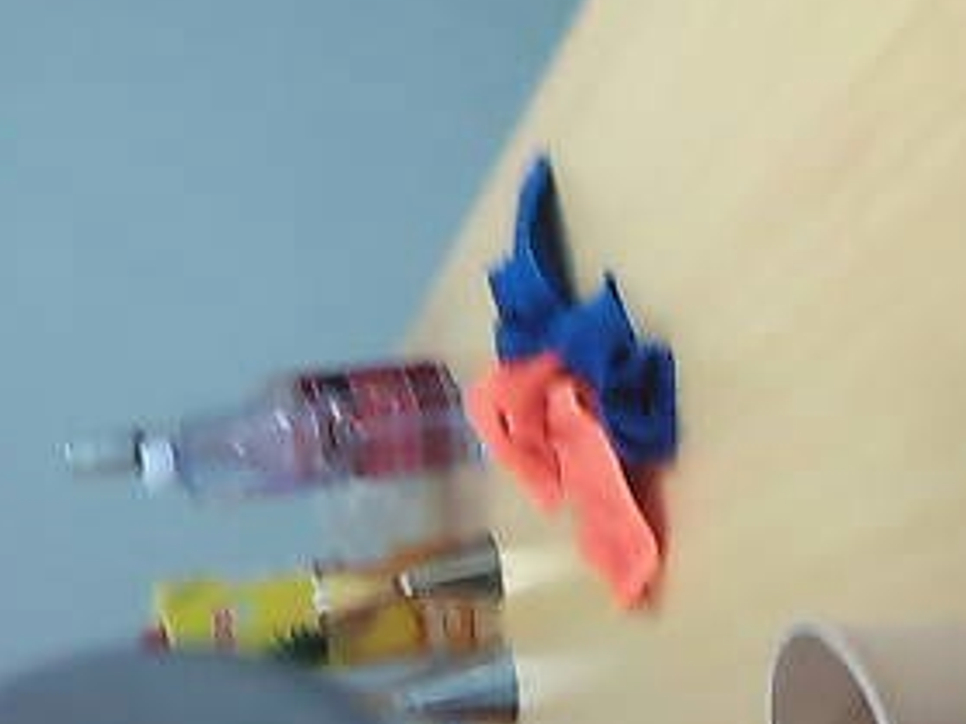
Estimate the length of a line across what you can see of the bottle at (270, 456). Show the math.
Real span: about 7.0 cm
Endpoints: (263, 396), (275, 492)
Span in pixels = sqrt((275 - 263)^2 + (492 - 396)^2) = 97 px
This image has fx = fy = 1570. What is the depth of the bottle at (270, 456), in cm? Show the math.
Depth = focal length * real span / span in pixels = 1570 * 7.0 / 97 = 113.3 cm
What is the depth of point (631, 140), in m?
0.776
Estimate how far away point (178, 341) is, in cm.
205.7
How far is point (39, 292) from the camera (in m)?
2.030
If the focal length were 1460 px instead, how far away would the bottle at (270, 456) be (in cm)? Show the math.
Depth = focal length * real span / span in pixels = 1460 * 7.0 / 97 = 105.4 cm
